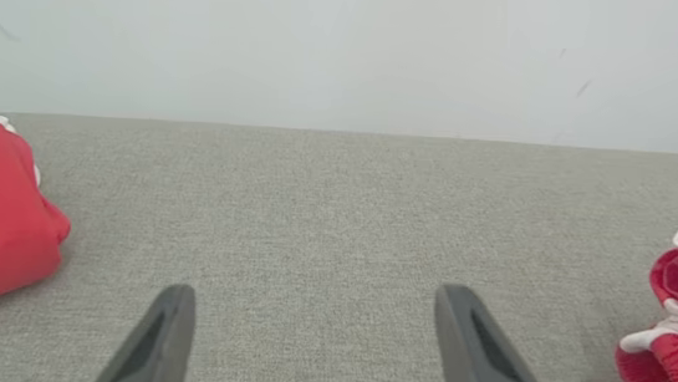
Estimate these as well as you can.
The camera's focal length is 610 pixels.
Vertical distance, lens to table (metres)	0.18
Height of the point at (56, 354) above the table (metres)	0.00
